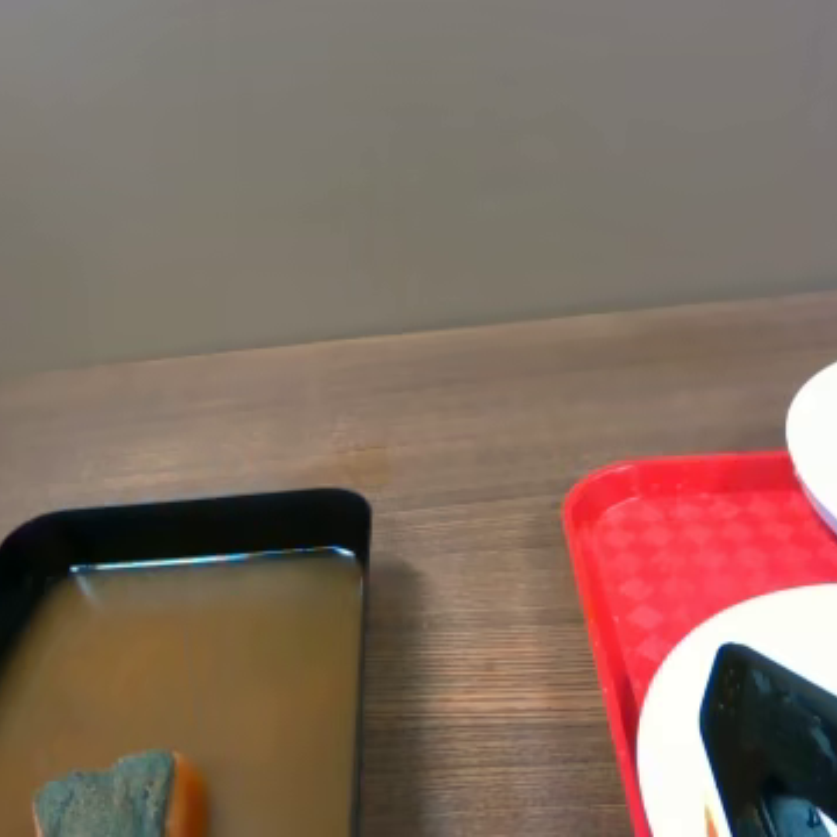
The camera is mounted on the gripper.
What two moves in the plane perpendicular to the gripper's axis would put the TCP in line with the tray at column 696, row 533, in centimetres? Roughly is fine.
17 to the right; 13 down

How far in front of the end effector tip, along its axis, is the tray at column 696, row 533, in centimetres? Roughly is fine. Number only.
23

